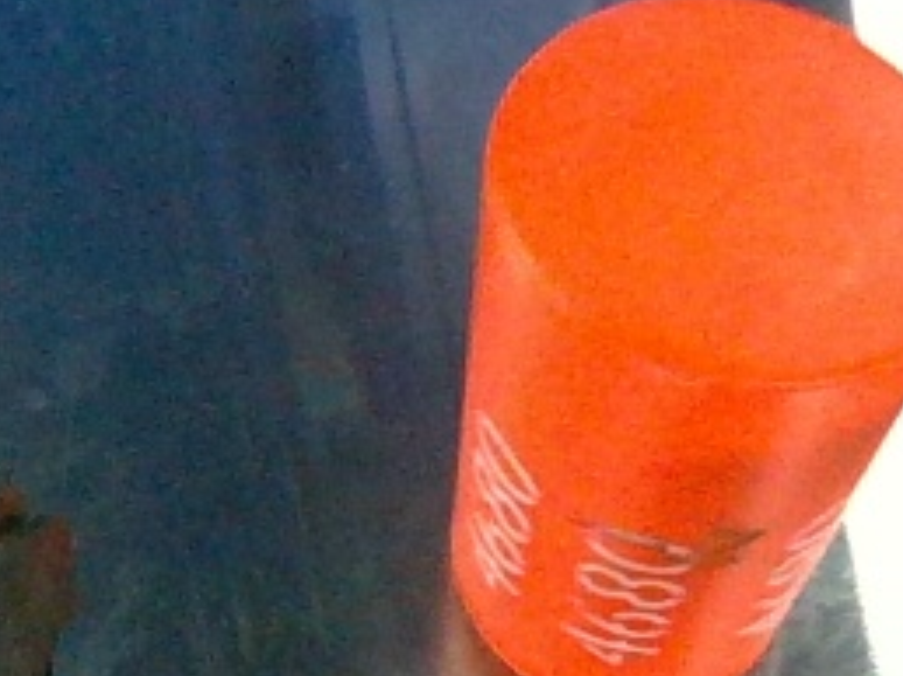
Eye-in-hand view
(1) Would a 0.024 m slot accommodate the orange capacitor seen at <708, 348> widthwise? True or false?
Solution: False.
